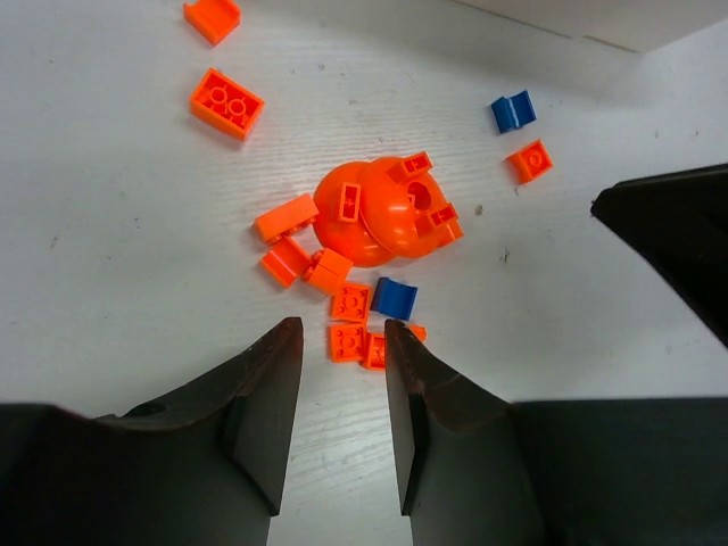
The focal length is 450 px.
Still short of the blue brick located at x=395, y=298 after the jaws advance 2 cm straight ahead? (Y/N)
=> Y
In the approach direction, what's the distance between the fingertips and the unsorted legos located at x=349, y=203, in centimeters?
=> 5.4
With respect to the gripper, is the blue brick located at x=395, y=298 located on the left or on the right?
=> right
